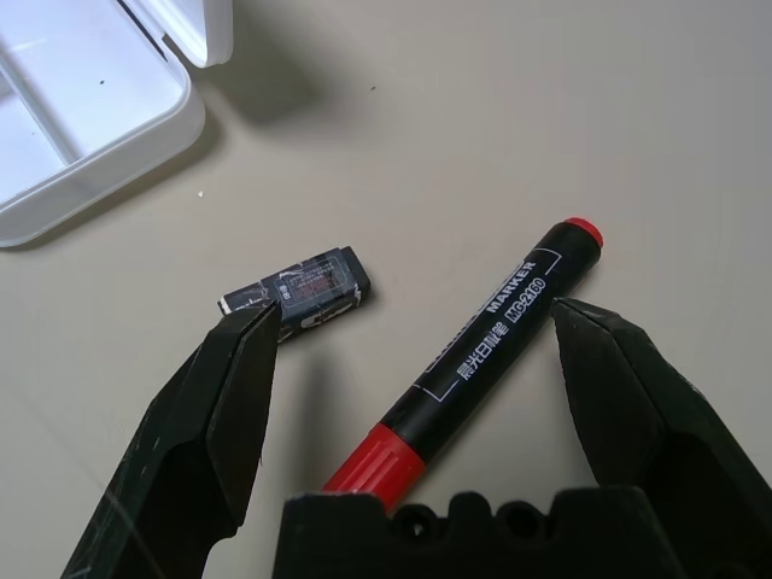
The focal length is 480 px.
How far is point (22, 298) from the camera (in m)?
0.14
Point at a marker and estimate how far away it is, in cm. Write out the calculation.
Location: (425, 419)
Opposite edges: (446, 347), (492, 386)
Span in the image = sqrt((492 - 446)**2 + (386 - 347)**2) = 60 px
True span ~ 1.7 cm
Distance = focal length * true span / span in the image = 480 * 1.7 / 60 = 13.6 cm
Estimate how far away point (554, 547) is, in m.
0.06
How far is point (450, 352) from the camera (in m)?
0.14
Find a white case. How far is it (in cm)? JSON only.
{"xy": [98, 109], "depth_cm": 16.8}
